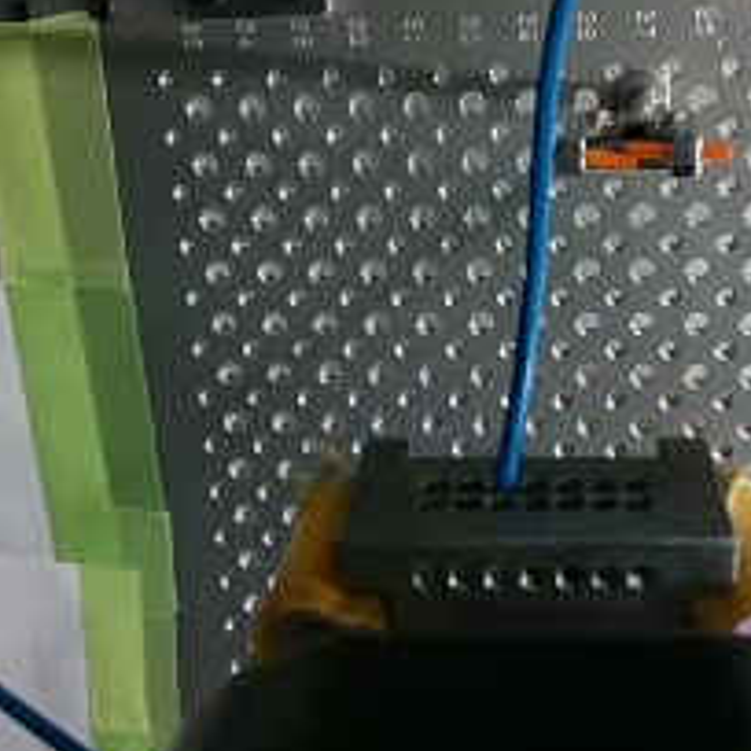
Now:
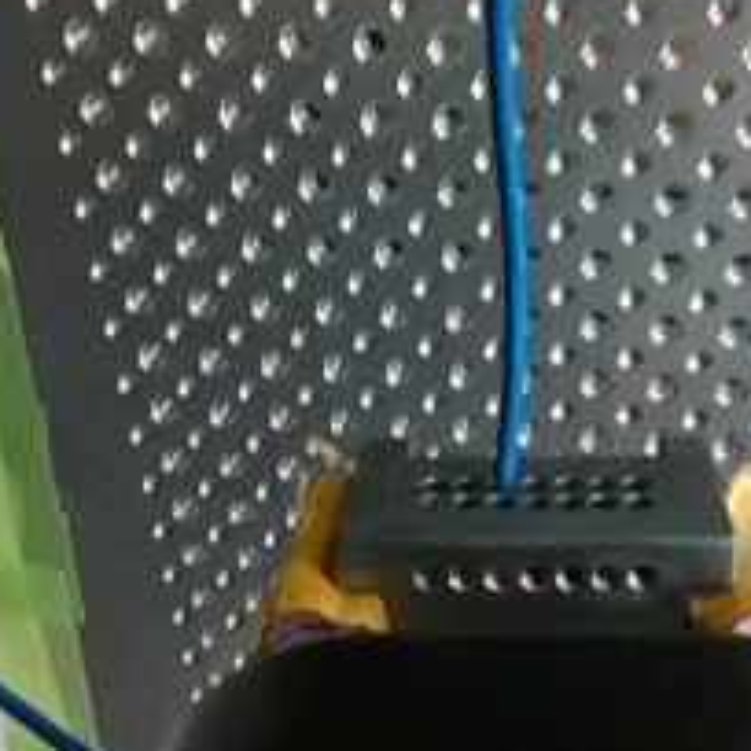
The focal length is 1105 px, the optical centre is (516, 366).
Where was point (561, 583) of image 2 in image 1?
moved
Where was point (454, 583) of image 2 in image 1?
moved
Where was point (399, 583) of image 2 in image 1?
moved
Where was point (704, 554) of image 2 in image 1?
moved
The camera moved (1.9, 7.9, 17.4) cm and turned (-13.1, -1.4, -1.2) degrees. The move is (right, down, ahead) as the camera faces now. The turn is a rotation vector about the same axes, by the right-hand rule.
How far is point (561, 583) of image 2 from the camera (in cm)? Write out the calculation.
Same point in image 1: it moved, so can't triangulate
Depth by eye: about 12.5 cm
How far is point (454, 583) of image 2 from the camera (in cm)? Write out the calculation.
Same point in image 1: it moved, so can't triangulate
Depth by eye: about 12.7 cm
